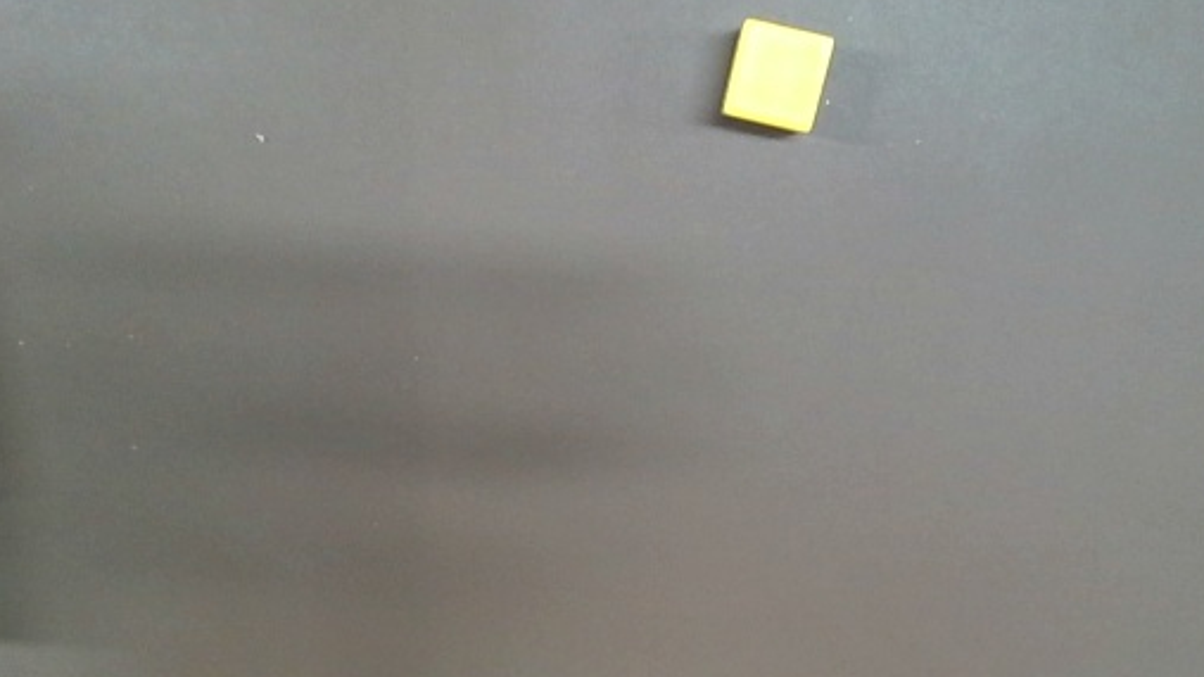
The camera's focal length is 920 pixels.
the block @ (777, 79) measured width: 5.0 cm
